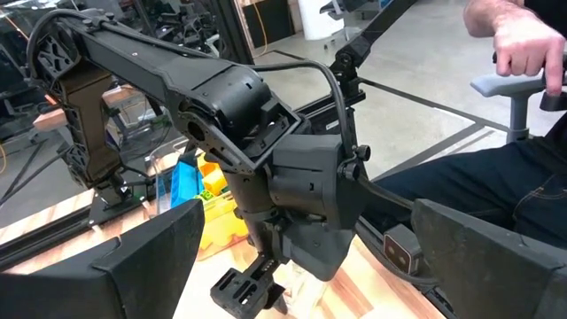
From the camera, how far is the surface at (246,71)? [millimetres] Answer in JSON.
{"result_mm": 247}
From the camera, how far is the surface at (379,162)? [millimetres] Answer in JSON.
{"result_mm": 1874}
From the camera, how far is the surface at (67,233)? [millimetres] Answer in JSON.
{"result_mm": 599}
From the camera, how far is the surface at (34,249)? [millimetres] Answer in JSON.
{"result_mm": 586}
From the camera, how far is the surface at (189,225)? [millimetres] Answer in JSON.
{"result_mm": 92}
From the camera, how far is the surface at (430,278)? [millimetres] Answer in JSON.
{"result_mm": 332}
